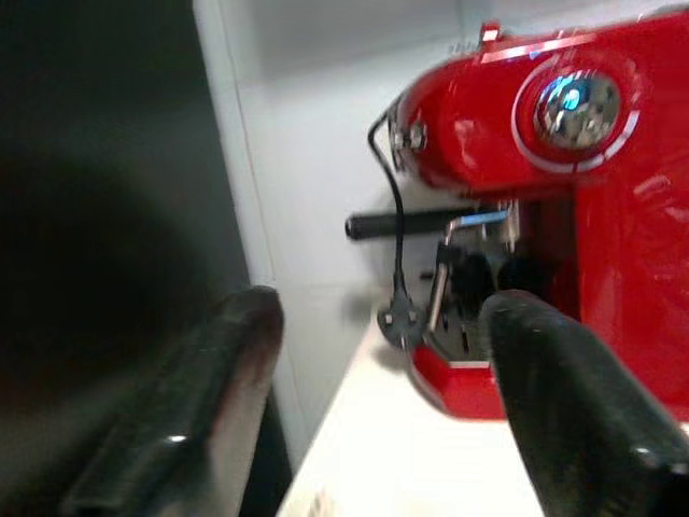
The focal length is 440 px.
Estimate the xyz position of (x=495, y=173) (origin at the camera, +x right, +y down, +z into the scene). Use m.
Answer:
(0.101, -0.059, 0.297)

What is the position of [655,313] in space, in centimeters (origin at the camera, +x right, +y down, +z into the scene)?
(20.7, 3.6, 29.1)

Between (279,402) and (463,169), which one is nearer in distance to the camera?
(463,169)

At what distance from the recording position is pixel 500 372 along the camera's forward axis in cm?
9.1

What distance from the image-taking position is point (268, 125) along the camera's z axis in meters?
0.553

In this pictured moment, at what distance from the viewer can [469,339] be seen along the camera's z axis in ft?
1.303

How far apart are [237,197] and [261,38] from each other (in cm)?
20.2

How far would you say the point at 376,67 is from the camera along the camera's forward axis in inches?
19.50

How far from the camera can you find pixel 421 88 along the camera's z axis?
1.062 feet

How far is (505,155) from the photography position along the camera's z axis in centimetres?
29.2

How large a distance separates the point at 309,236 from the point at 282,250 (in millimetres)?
47

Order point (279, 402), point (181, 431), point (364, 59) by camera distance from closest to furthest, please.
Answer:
point (181, 431), point (364, 59), point (279, 402)

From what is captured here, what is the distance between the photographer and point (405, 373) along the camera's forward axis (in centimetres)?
43.1

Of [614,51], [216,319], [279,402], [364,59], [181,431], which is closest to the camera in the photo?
[181,431]

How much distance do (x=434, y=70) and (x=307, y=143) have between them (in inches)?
9.89

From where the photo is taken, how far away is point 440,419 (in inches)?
14.05

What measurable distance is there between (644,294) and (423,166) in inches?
6.90

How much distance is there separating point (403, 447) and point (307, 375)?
0.340 metres

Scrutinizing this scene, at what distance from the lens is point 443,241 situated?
354 mm

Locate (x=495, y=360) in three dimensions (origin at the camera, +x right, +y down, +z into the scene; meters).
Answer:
(0.032, 0.021, 0.093)

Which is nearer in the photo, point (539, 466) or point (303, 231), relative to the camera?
point (539, 466)

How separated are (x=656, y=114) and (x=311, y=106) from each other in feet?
1.204
